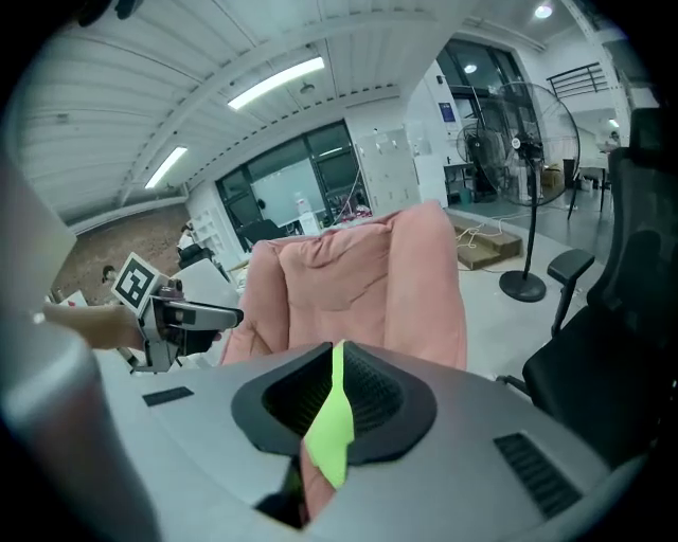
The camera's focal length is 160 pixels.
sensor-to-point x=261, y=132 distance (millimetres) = 2594
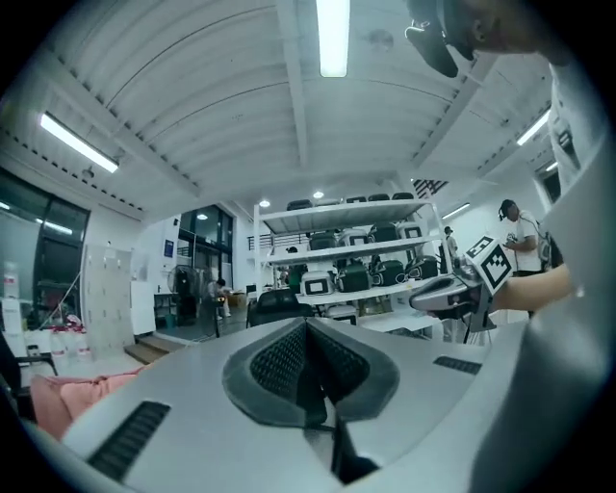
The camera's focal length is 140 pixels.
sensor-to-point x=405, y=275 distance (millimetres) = 1298
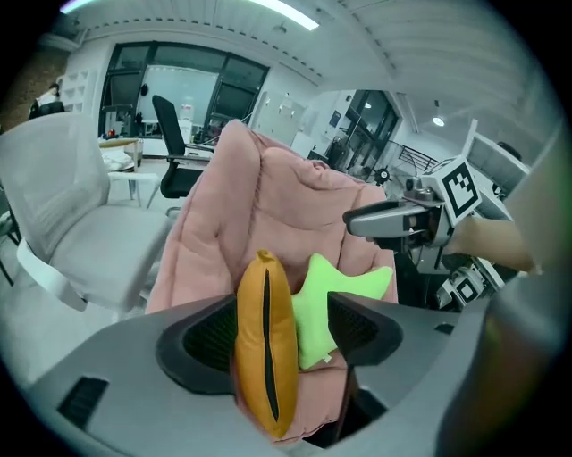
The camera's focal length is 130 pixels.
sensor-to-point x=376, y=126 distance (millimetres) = 3982
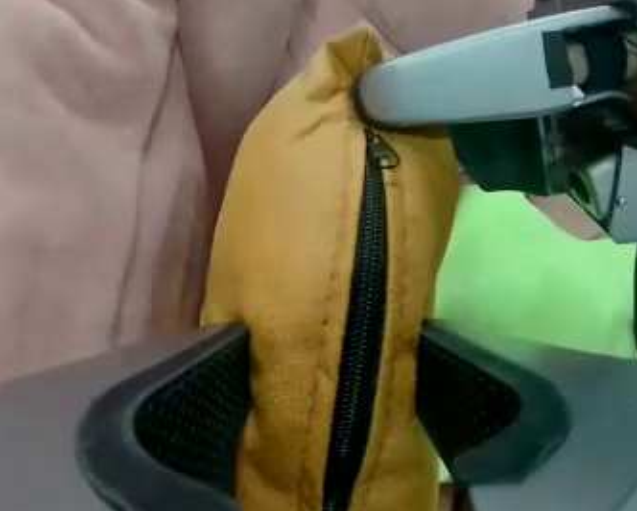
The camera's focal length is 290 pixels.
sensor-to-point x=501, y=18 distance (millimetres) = 197
